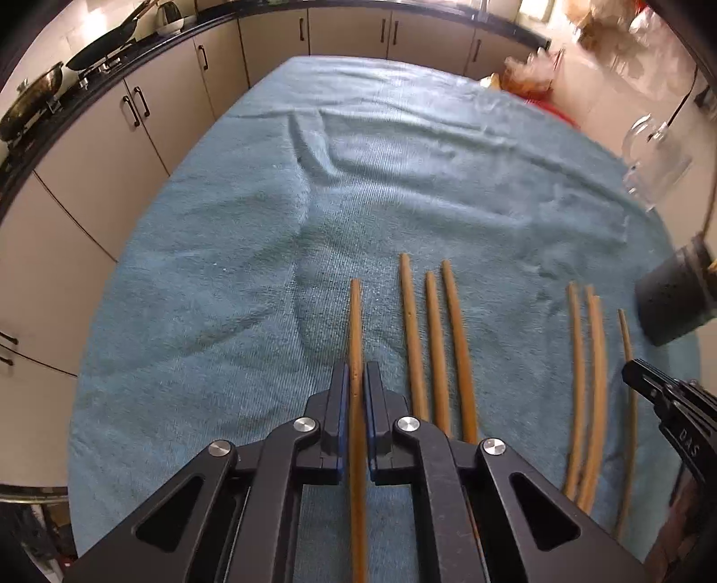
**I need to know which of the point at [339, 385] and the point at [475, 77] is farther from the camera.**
The point at [475, 77]

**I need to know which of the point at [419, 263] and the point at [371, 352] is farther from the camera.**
The point at [419, 263]

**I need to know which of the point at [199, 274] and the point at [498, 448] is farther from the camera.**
The point at [199, 274]

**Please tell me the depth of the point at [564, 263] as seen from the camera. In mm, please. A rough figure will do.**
Approximately 170 mm

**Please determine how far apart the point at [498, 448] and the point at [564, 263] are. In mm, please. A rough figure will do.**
Approximately 178 mm

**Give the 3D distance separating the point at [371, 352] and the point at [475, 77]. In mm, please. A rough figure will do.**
Approximately 1402 mm

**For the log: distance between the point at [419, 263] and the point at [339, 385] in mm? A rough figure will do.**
Approximately 90 mm

